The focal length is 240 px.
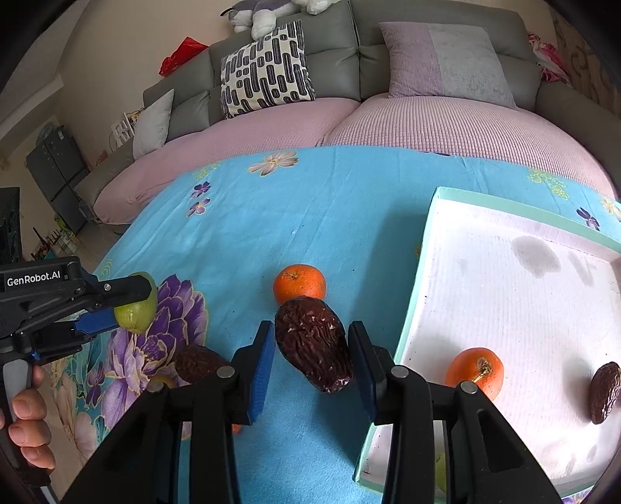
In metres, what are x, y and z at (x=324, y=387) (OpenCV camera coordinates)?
(0.007, 0.061, 0.109)

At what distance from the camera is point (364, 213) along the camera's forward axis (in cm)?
23.4

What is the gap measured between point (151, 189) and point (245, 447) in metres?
0.873

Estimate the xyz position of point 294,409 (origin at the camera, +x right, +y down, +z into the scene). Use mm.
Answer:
(-10, 91, 133)

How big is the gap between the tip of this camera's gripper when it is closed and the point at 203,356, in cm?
7.8

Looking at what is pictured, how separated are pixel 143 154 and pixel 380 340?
64.04 inches

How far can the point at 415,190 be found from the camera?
23.8cm

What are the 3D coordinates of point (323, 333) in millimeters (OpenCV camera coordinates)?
(7, 34, 117)

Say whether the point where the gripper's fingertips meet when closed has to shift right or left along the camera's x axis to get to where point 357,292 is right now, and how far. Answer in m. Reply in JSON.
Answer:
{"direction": "right", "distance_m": 0.035}

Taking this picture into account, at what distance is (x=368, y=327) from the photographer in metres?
0.158

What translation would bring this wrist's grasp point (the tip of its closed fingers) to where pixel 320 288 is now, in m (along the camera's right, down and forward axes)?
(0.007, -0.021, 0.040)

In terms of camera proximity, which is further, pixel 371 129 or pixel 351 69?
pixel 351 69

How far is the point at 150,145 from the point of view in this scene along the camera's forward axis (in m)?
1.045

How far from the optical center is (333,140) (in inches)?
16.98

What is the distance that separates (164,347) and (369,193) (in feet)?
0.880

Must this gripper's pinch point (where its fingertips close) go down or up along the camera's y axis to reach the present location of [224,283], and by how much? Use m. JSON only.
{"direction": "up", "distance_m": 0.021}

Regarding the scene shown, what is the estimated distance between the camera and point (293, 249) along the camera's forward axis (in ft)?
0.747

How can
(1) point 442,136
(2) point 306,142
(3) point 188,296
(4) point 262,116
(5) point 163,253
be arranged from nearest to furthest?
1. (3) point 188,296
2. (5) point 163,253
3. (1) point 442,136
4. (2) point 306,142
5. (4) point 262,116

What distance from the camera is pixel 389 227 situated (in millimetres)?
214

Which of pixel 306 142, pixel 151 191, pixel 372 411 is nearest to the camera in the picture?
pixel 372 411

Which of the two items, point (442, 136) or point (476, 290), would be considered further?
point (442, 136)

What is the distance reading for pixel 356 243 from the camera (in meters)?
0.212

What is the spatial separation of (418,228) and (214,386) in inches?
8.11

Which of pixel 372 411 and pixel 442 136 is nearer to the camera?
pixel 372 411

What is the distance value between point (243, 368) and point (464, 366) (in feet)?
0.356

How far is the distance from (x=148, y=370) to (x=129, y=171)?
4.285ft

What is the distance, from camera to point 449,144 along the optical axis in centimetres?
31.1
